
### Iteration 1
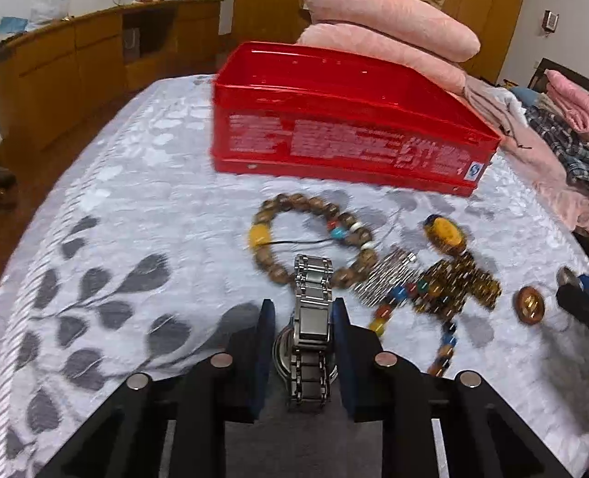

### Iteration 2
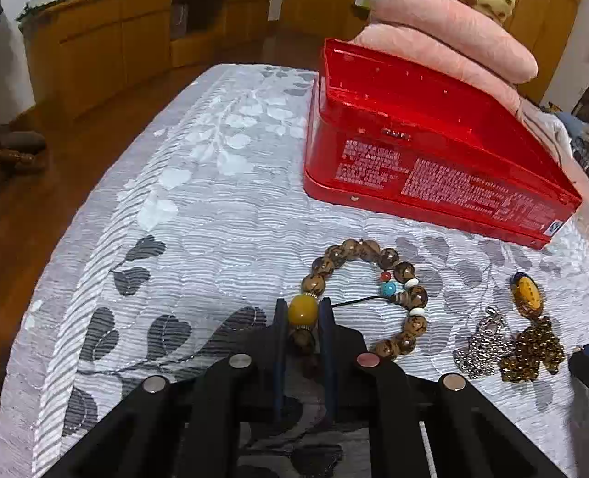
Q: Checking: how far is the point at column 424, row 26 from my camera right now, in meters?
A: 0.649
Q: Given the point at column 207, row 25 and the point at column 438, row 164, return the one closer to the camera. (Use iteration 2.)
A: point at column 438, row 164
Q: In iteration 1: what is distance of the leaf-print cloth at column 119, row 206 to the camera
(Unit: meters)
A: 0.165
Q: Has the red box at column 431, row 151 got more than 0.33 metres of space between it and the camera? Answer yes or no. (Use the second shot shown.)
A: no
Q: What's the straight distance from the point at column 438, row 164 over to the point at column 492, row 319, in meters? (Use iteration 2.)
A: 0.101
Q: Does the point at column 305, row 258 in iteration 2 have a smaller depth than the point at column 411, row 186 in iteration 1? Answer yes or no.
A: yes
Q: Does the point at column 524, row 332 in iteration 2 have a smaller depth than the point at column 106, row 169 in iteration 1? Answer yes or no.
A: yes
